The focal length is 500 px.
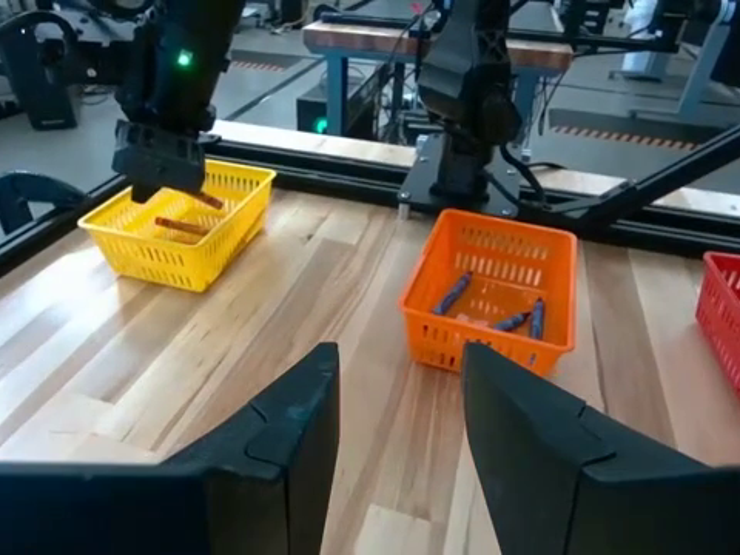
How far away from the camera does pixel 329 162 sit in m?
0.615

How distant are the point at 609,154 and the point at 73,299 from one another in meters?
3.003

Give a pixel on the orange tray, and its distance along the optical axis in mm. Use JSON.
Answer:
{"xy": [491, 293], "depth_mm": 437}

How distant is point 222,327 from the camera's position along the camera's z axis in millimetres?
390

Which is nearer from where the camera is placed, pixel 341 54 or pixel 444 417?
pixel 444 417

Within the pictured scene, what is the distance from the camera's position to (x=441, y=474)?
0.295 meters

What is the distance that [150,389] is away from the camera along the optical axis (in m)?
0.336

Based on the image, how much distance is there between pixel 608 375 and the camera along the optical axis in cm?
36.6

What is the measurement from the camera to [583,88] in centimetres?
397.3

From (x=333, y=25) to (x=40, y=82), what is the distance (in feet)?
7.526

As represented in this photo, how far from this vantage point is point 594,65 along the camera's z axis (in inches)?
182.09

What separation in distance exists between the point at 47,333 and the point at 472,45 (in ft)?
1.383

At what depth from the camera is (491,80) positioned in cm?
45.0

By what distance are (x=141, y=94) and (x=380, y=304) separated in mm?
236

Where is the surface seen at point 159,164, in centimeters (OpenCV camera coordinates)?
(-13.5, -7.2, 31.6)

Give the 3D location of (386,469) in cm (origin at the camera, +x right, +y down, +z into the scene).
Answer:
(0.9, 11.4, 29.5)

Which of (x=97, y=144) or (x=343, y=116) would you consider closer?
(x=343, y=116)

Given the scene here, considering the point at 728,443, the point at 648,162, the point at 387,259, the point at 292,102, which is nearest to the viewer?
the point at 728,443
